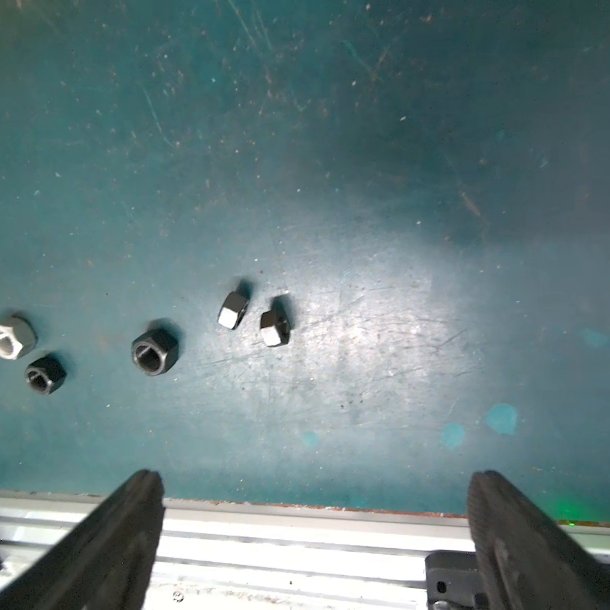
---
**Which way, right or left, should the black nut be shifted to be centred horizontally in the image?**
Right.

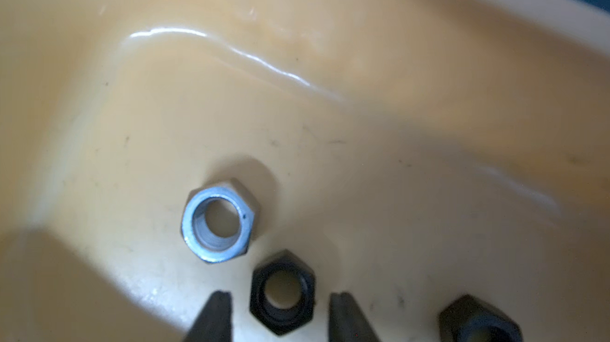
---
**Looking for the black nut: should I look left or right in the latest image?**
Right.

